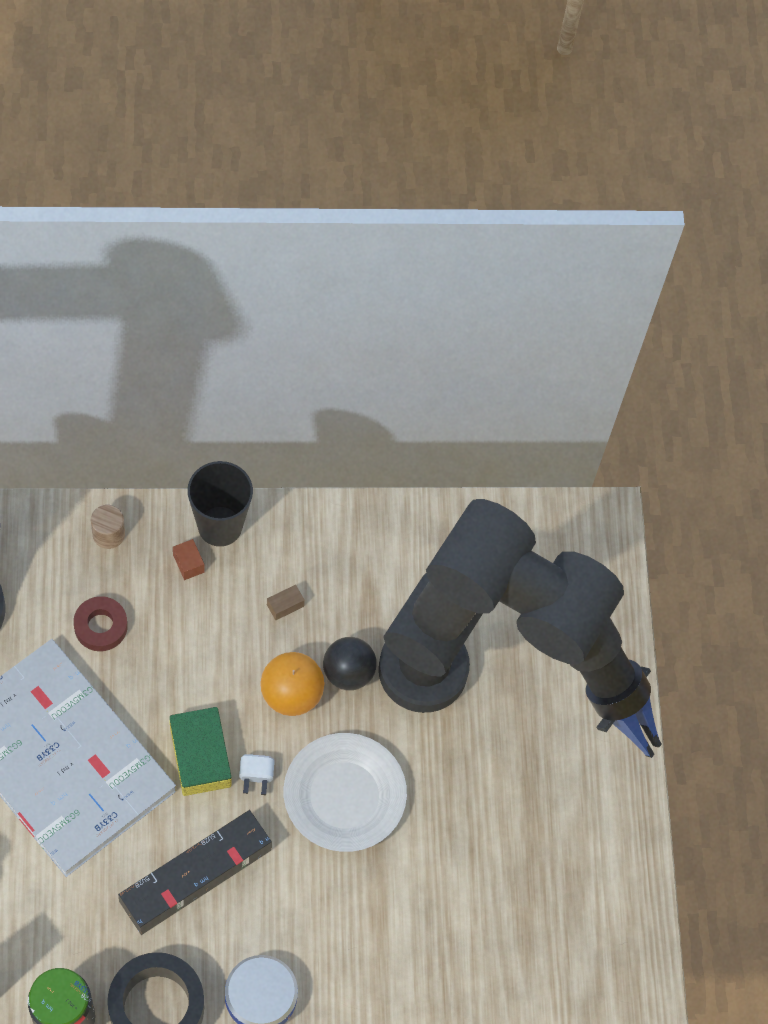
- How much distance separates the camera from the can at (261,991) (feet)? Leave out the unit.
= 8.7
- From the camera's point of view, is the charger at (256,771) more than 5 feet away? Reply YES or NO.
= YES.
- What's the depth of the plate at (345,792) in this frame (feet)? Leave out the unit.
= 9.1
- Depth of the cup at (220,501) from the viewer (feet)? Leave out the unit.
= 9.6
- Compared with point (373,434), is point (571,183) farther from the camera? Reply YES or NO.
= YES.
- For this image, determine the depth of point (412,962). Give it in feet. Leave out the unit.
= 8.9
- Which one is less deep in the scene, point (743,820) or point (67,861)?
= point (67,861)
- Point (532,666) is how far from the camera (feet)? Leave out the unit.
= 9.4
